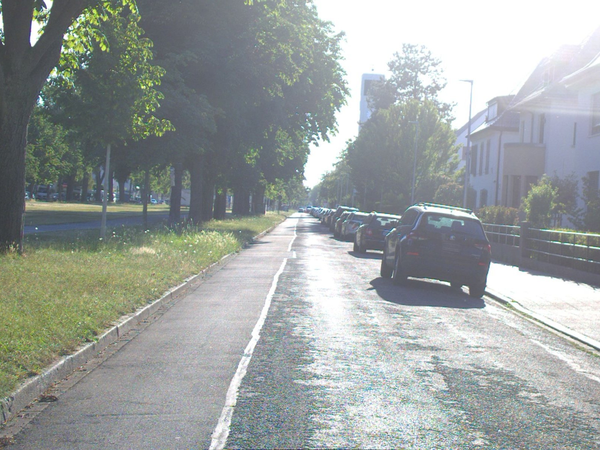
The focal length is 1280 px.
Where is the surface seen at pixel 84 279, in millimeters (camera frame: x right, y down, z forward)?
(-3431, 862, 20504)

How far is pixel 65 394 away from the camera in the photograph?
1107 cm

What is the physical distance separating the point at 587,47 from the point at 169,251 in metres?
41.0

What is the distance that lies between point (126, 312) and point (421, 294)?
9.29m

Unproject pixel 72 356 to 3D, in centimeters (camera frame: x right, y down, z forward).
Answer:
(-215, 124, 1220)

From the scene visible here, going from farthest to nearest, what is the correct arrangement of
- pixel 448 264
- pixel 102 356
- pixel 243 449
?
pixel 448 264 > pixel 102 356 > pixel 243 449

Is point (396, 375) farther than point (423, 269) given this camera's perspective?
No

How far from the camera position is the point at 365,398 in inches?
421

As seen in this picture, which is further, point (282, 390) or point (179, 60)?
point (179, 60)

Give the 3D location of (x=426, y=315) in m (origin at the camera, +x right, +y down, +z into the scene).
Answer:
(1.93, 1.36, 19.51)

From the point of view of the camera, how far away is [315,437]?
352 inches

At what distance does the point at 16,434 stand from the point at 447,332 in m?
9.04

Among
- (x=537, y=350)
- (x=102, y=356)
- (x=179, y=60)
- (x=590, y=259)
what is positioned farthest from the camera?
(x=179, y=60)

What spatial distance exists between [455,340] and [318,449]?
764cm

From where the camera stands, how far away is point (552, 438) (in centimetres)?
934

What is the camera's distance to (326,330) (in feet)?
55.0

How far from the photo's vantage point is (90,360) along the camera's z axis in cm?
1248

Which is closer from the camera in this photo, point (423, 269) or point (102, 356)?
point (102, 356)

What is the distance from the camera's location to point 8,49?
22.9 metres

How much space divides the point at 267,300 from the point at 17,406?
1215 centimetres

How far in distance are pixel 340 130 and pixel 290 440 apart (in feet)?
203

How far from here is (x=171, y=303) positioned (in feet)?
64.0

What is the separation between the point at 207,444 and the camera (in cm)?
866
